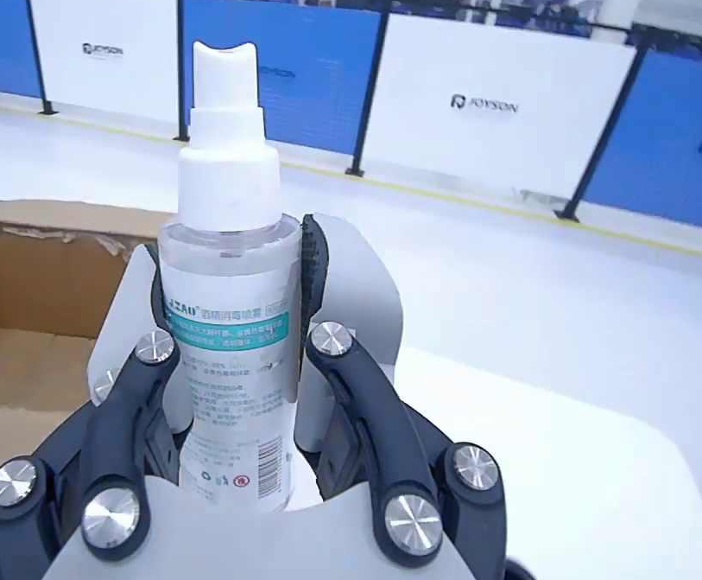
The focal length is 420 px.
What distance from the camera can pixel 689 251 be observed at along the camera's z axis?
9.748 feet

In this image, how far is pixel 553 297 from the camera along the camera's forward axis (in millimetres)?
2139

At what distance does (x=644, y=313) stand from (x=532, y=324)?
2.304 feet

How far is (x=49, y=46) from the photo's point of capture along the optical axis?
2.777m

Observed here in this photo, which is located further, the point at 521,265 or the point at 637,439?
the point at 521,265

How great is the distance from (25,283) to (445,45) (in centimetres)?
275.6

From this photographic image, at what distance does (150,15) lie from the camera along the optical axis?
2.579m

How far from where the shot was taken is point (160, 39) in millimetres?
2669

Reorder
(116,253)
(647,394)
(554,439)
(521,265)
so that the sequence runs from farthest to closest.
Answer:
(521,265), (647,394), (554,439), (116,253)

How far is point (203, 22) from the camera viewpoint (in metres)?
2.577

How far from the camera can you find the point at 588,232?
2959 millimetres

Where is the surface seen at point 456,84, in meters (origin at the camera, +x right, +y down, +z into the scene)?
(0.665, -1.305, 2.644)

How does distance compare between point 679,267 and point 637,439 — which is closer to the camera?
point 637,439

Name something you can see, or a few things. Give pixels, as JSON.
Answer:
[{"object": "clear spray bottle", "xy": [229, 314]}]

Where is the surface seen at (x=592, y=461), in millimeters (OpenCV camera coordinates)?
(274, 197, 533)

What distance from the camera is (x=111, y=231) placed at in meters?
0.417

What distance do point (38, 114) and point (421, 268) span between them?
3.347m

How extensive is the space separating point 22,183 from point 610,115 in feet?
11.640
